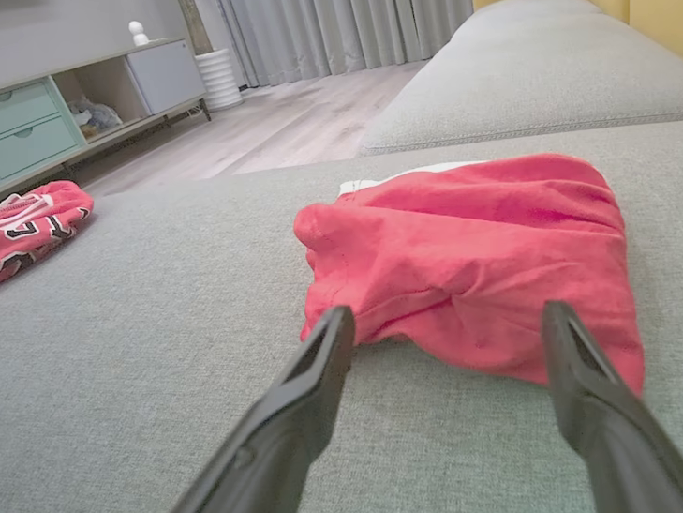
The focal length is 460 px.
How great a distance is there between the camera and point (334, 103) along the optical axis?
2.890 meters

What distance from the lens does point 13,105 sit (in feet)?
7.239

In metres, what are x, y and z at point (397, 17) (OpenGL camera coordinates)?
(0.432, 1.821, -3.603)

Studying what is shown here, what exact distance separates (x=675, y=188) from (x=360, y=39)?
388.3 centimetres

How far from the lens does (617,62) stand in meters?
0.686

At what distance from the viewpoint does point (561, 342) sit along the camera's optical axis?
8.4 cm

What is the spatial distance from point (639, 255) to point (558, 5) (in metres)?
1.818

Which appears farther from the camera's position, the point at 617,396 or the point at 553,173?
the point at 553,173

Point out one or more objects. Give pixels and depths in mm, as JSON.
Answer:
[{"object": "folded garment", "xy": [478, 264], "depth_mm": 171}]

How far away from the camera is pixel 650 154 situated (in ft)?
1.045

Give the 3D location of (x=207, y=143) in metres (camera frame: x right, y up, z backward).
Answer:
(-0.698, 0.599, -2.722)

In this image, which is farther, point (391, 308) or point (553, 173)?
point (553, 173)

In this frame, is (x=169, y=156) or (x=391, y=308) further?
(x=169, y=156)

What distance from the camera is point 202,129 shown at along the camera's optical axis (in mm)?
3108

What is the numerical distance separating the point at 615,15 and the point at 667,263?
1642 millimetres

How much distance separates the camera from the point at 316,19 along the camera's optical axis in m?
3.820

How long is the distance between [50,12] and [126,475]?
319.2cm

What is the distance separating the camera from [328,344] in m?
0.096
